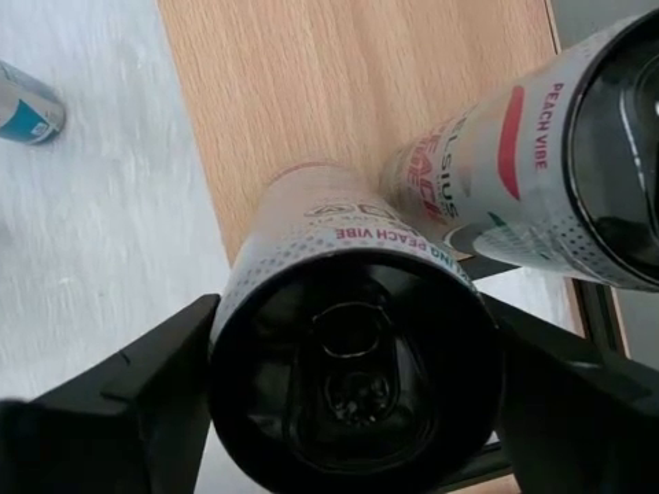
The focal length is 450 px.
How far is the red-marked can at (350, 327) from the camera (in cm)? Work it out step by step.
Physical span ≈ 5.3 cm
Edge pixels: (213, 327), (494, 327)
Span in the image = 494 - 213 = 281 px
Distance = focal length · physical span / span in the image = 450 · 5.3 / 281 = 8.5 cm
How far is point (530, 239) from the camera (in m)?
0.11
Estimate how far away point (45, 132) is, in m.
0.35
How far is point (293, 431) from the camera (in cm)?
8.6
